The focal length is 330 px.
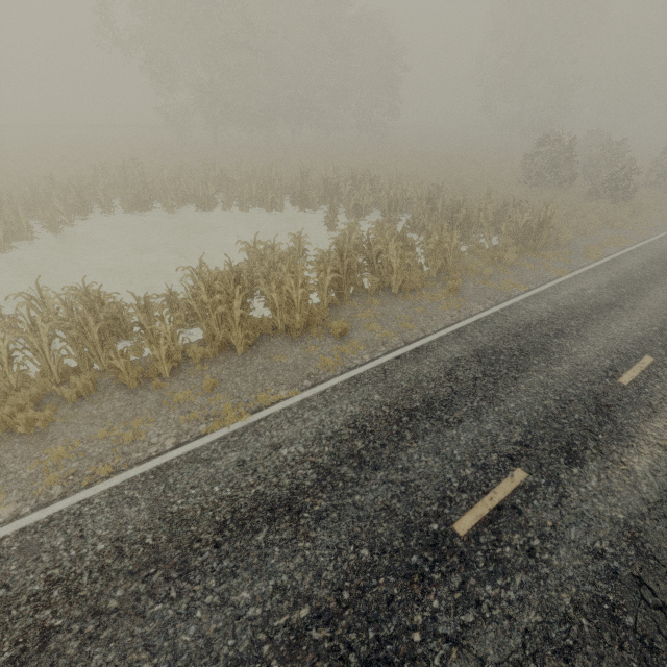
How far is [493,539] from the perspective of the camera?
15.9 ft

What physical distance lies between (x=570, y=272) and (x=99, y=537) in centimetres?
1590

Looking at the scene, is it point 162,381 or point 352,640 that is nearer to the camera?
point 352,640

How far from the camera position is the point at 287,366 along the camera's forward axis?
807cm

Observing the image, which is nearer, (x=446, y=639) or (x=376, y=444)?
(x=446, y=639)

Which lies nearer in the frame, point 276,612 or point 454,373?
point 276,612

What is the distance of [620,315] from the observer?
33.4ft

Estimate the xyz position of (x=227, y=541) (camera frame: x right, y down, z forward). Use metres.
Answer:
(-1.49, 2.93, 4.70)

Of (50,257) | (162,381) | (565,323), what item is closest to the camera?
(162,381)

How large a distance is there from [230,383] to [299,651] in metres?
4.90

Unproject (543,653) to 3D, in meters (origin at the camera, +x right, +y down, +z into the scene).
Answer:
(2.44, 3.73, 3.88)

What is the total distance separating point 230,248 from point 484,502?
561 inches

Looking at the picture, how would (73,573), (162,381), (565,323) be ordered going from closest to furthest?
(73,573)
(162,381)
(565,323)

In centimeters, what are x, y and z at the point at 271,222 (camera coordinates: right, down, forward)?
(-341, -611, 1834)

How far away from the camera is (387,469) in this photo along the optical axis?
5684 mm

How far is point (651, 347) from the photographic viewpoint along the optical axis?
886cm
